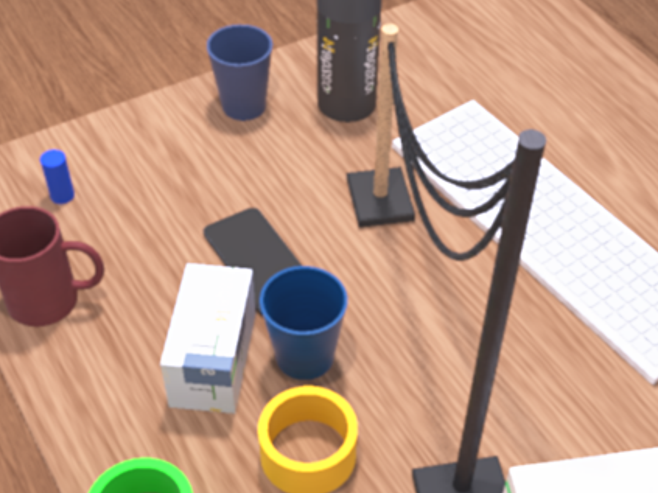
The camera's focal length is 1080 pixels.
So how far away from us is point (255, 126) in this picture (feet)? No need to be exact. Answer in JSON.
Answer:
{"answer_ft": 4}
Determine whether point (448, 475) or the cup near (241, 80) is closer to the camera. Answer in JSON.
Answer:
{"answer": "point (448, 475)"}
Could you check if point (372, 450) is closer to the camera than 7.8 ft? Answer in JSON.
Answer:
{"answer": true}
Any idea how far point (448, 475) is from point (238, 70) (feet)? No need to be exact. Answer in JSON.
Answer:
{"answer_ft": 2}
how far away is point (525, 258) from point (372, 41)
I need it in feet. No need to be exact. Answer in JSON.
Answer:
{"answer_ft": 1}
